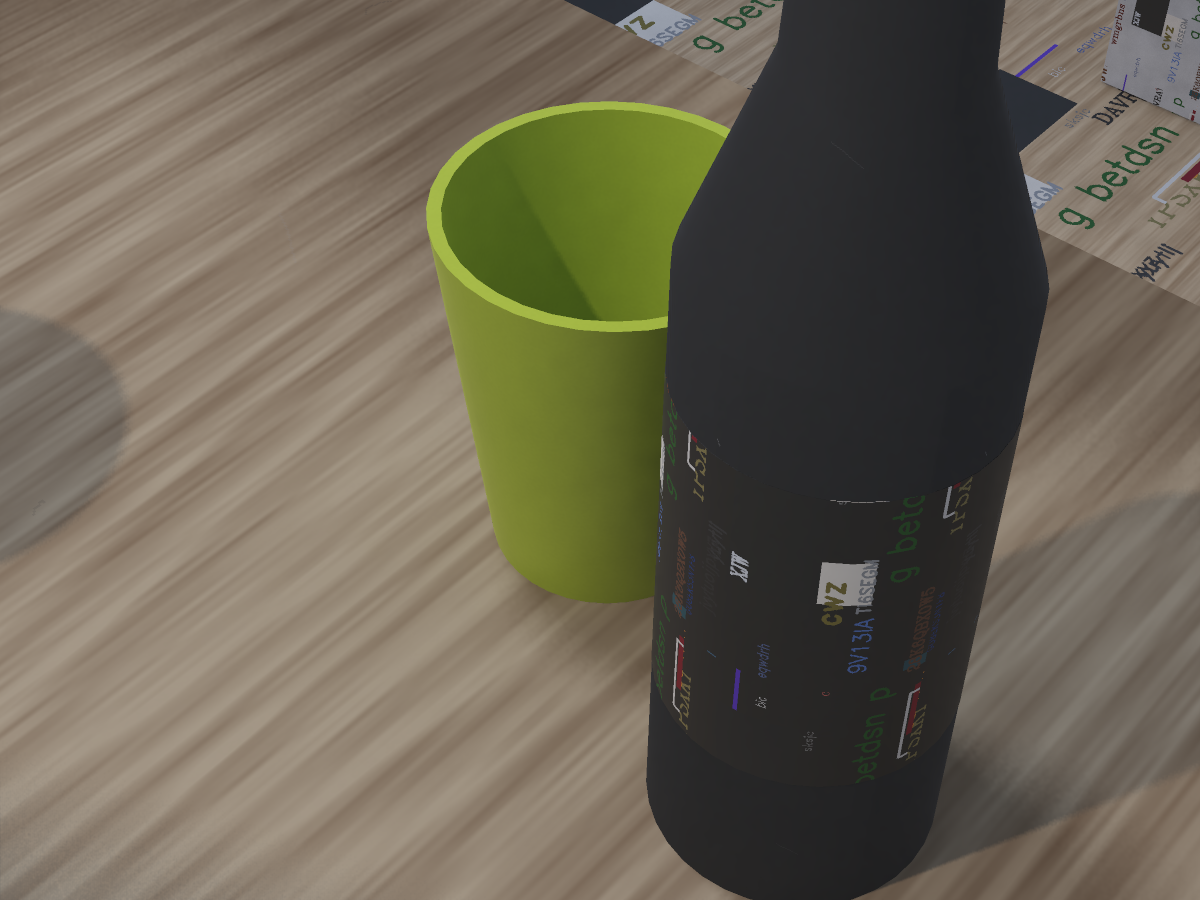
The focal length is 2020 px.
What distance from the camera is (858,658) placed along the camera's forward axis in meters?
0.34

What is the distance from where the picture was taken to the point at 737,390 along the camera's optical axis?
12.18 inches

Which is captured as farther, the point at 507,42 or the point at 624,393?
the point at 507,42

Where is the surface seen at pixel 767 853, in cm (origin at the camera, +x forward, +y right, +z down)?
(38.5, 3.2, 7.7)

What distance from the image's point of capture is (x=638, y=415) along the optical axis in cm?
40.0

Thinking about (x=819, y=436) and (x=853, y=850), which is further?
(x=853, y=850)

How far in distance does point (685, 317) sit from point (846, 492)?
0.122 ft

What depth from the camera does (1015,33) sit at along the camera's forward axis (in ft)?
6.18

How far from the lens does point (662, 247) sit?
1.474 ft

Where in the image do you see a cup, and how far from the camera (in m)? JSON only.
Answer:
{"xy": [557, 380], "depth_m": 0.394}

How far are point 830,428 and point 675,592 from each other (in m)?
0.06

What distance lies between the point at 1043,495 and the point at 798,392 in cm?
19.2

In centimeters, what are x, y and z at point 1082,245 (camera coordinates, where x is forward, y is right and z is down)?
(166.2, 39.8, -16.9)

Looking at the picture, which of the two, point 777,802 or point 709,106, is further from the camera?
point 709,106

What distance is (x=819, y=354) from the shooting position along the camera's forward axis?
0.30 meters

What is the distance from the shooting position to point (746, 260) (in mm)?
300

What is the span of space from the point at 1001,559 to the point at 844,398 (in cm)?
17.5

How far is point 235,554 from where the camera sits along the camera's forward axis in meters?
0.46
